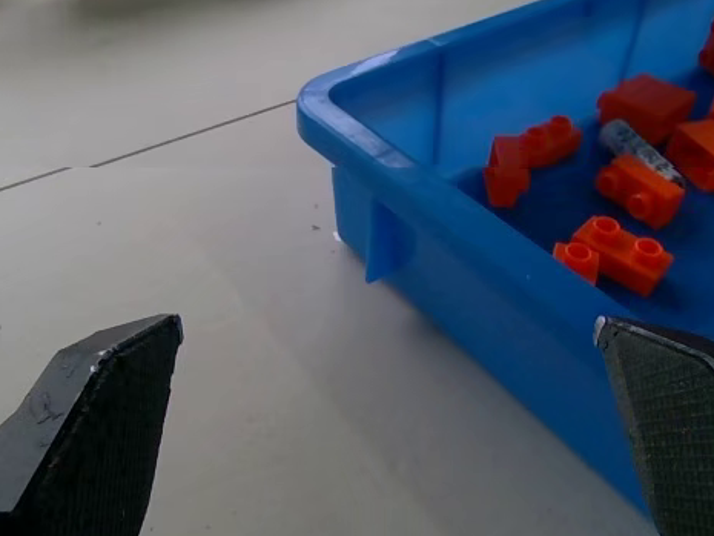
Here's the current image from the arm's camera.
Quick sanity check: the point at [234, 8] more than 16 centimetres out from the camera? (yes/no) yes
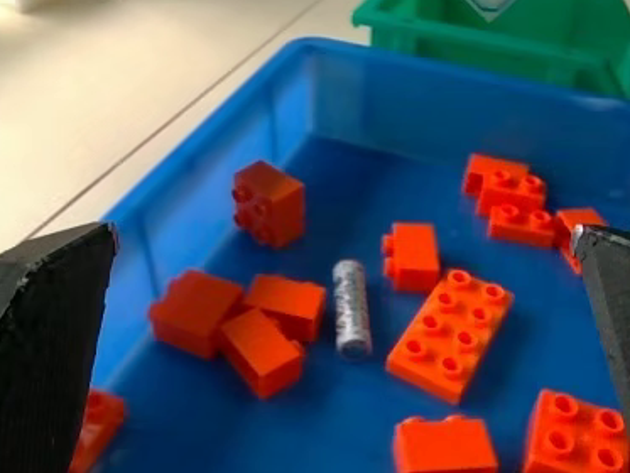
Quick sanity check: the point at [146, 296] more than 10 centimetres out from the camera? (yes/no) yes
